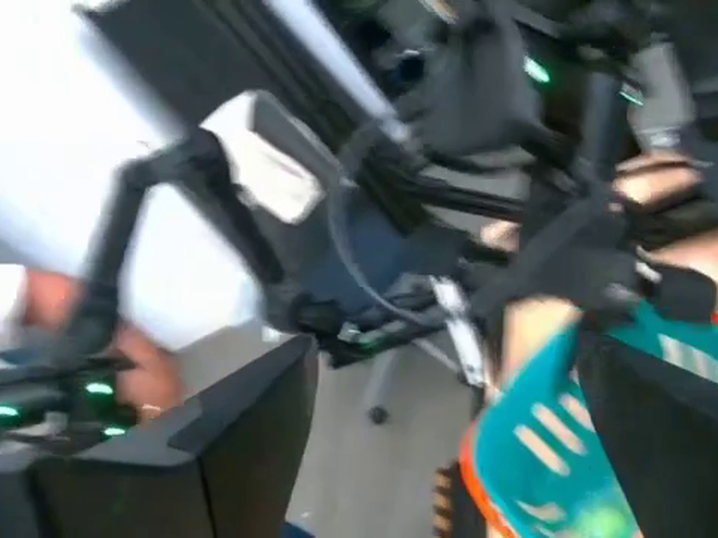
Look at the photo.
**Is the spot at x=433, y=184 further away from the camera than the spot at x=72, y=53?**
nope

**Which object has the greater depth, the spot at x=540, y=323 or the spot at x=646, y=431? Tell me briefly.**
The spot at x=540, y=323, it's more distant.

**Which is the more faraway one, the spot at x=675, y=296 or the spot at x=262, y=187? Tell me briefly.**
The spot at x=262, y=187, by depth.

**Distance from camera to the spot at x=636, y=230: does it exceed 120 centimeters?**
nope

